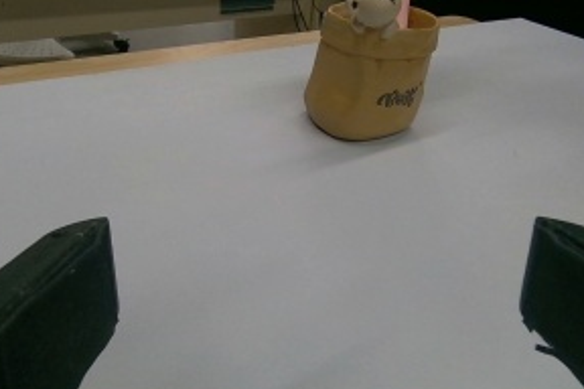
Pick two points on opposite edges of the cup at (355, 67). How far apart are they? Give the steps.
Actual size ≈ 7.6 cm
Opposite edges: (315, 57), (423, 86)
Size in pixels = √((423 − 315)² + (86 − 57)²) = 112 px
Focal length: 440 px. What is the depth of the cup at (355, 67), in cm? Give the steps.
Distance from the camera = focal length × actual size / size in pixels = 440 × 7.6 / 112 = 29.9 cm
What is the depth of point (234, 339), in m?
0.179
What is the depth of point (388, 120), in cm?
30.4
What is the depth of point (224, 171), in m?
0.273
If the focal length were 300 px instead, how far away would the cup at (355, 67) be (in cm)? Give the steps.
Distance from the camera = focal length × actual size / size in pixels = 300 × 7.6 / 112 = 20.4 cm
